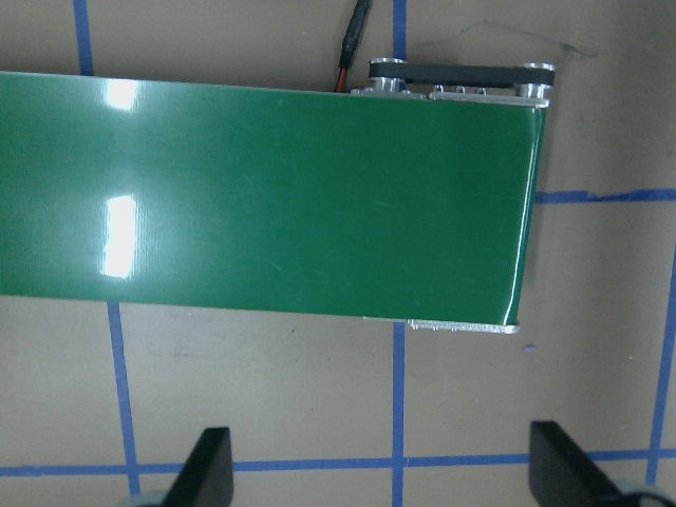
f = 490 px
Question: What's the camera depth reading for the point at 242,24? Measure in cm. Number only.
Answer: 37.3

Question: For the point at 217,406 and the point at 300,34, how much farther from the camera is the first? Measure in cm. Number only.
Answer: 6.4

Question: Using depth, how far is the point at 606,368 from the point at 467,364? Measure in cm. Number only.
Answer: 12.6

